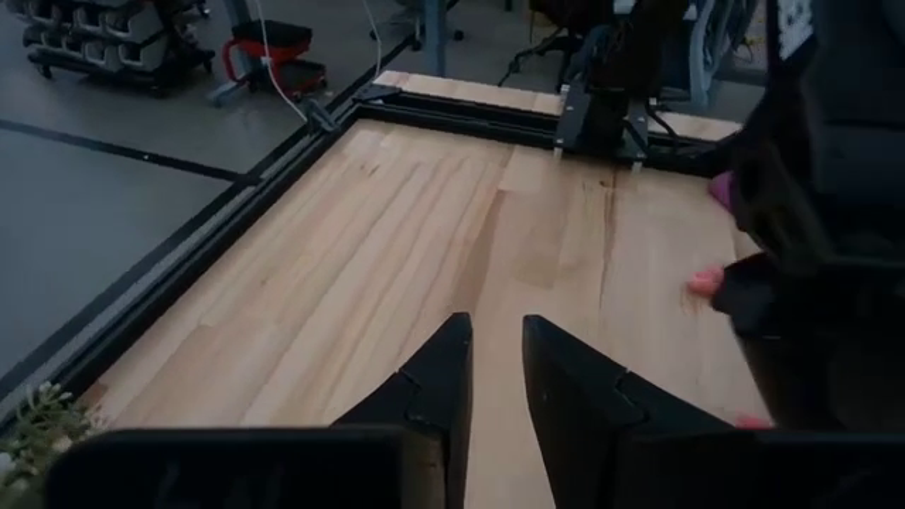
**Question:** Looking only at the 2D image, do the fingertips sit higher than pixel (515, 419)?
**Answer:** Yes.

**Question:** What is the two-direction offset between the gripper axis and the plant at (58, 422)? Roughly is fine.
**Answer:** Move the gripper 16 cm left and 6 cm down.

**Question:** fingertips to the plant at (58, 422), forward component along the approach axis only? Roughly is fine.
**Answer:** Around 4 cm to go.

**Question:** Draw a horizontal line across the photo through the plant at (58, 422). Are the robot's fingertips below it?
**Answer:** No.

